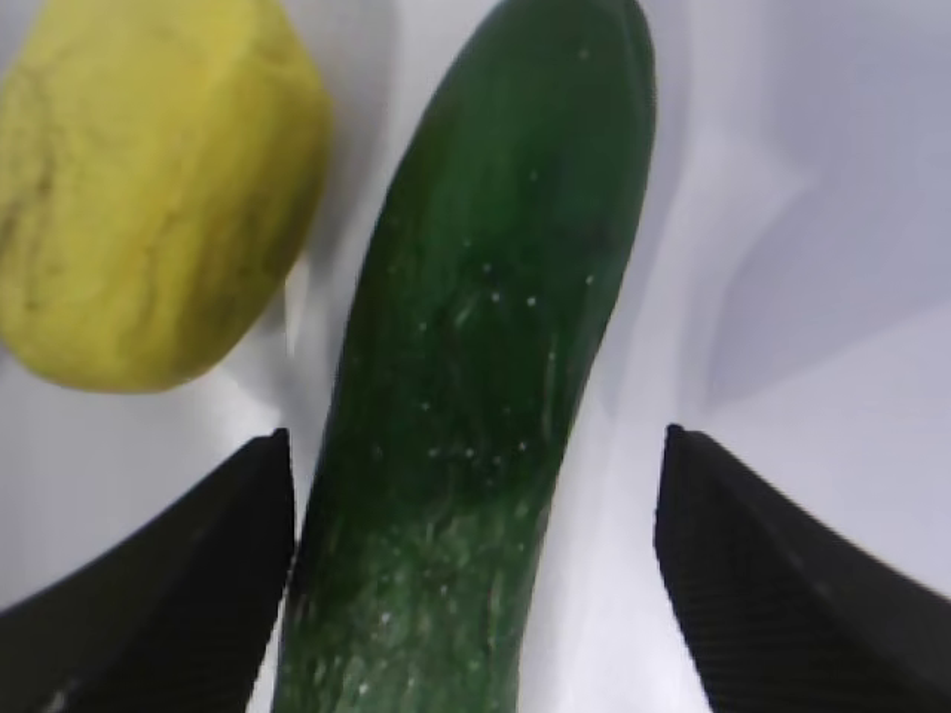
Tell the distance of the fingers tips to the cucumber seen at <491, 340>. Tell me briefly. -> roughly 3.0 cm
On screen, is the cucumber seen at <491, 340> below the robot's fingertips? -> no
